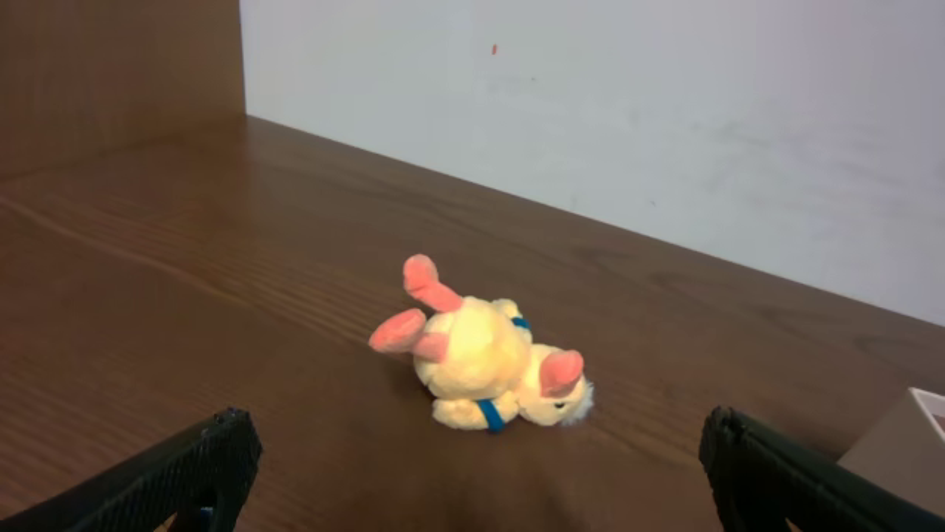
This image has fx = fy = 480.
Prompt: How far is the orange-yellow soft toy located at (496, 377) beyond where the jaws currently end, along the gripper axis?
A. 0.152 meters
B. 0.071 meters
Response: A.

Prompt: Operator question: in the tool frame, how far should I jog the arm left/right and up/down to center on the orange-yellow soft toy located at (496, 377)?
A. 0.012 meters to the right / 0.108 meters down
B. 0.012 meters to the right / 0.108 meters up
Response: A.

